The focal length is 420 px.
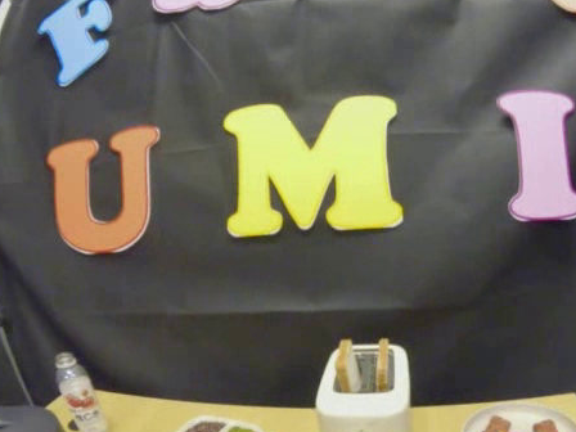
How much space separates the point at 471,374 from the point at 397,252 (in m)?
0.348

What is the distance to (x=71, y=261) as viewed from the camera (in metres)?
0.927

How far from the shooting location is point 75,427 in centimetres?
68.3

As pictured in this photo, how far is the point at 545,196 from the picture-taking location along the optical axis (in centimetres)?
74.1

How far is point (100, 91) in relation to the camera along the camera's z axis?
3.034ft

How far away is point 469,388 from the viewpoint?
0.763m

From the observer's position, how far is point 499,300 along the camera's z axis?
2.486ft

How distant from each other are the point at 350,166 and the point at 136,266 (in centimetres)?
53.5

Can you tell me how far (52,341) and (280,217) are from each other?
71.5 cm

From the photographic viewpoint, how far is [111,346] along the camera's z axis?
0.905m

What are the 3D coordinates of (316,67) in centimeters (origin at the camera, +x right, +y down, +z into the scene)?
(4.7, -37.3, 86.1)

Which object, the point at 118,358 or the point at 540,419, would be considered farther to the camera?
the point at 118,358

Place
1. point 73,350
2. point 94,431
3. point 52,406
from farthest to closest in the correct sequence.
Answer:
point 73,350
point 52,406
point 94,431

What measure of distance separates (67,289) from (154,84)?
0.590 m

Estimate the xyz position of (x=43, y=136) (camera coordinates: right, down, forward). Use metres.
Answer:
(-0.661, -0.265, 0.943)

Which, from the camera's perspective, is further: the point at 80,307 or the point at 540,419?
the point at 80,307

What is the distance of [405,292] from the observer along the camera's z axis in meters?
0.803

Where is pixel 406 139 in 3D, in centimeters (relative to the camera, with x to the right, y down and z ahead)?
(23.7, -18.5, 82.2)

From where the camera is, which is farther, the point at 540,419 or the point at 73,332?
the point at 73,332

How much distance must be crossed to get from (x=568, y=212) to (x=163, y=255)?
2.907ft

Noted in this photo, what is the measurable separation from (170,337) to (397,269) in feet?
1.765

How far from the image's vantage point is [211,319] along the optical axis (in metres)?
0.874

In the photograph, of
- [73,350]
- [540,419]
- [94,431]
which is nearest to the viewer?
[540,419]
